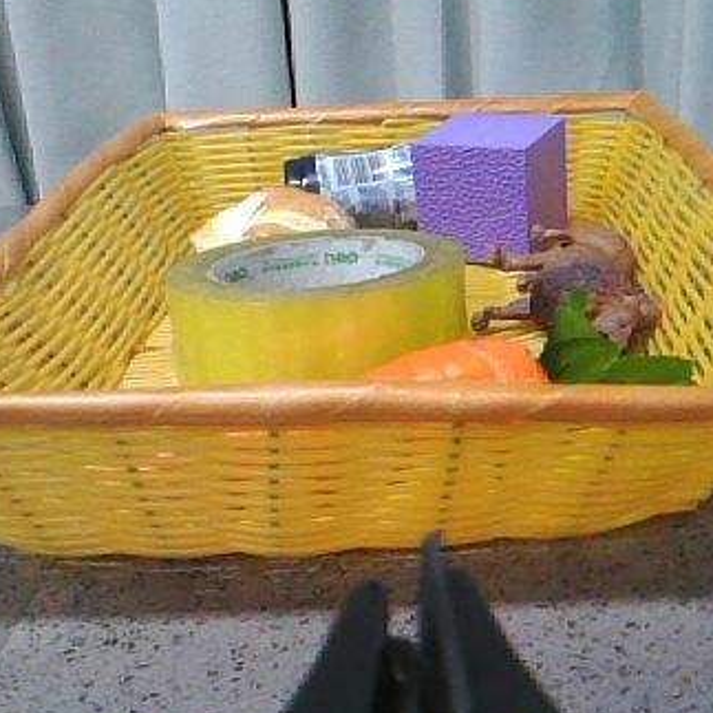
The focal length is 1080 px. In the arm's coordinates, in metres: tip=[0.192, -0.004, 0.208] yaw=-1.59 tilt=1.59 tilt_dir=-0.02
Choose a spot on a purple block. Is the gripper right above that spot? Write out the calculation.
Purple block: pixel (493, 182)
Where the gripper would land: below the picture
Offset right in the picture ≈ 0.038 m
Offset up in the picture ≈ 0.417 m
Picture right, in the arm's axes = (cos(yaw), sin(yaw)) = (cos(-1.59), sin(-1.59)) = (-0.019, -1.000)
Picture up, in the arm's axes = (-sin(yaw), cos(yaw)) = (1.000, -0.019)
Move = offset right × picture right + offset up × picture up = 0.038 × (-0.019, -1.000) + 0.417 × (1.000, -0.019) = (0.416, -0.046) m
Goal = tip + move = (0.192, -0.004) + (0.416, -0.046) = (0.608, -0.050) m
Length of the move = √(0.416² + (-0.046)²) = 0.419 m
Lined up (within 0.02 m)? 0.419 ≥ 0.02, so no
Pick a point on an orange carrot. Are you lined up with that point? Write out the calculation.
Orange carrot: pixel (455, 363)
Where the gripper would land: below the picture
Offset right in the picture ≈ 0.010 m
Offset up in the picture ≈ 0.210 m
Picture right, in the arm's axes = (cos(yaw), sin(yaw)) = (cos(-1.59), sin(-1.59)) = (-0.019, -1.000)
Picture up, in the arm's axes = (-sin(yaw), cos(yaw)) = (1.000, -0.019)
Move = offset right × picture right + offset up × picture up = 0.010 × (-0.019, -1.000) + 0.210 × (1.000, -0.019) = (0.210, -0.014) m
Goal = tip + move = (0.192, -0.004) + (0.210, -0.014) = (0.402, -0.018) m
Length of the move = √(0.210² + (-0.014)²) = 0.210 m
Lined up (within 0.02 m)? 0.210 ≥ 0.02, so no
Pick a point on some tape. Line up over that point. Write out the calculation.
Tape: pixel (321, 305)
Where the gripper would land: below the picture
Offset right in the picture ≈ -0.032 m
Offset up in the picture ≈ 0.239 m
Picture right, in the arm's axes = (cos(yaw), sin(yaw)) = (cos(-1.59), sin(-1.59)) = (-0.019, -1.000)
Picture up, in the arm's axes = (-sin(yaw), cos(yaw)) = (1.000, -0.019)
Move = offset right × picture right + offset up × picture up = -0.032 × (-0.019, -1.000) + 0.239 × (1.000, -0.019) = (0.240, 0.027) m
Goal = tip + move = (0.192, -0.004) + (0.240, 0.027) = (0.432, 0.023) m
Length of the move = √(0.240² + 0.027²) = 0.242 m
Already lined up (within 0.02 m)? 0.242 ≥ 0.02, so no
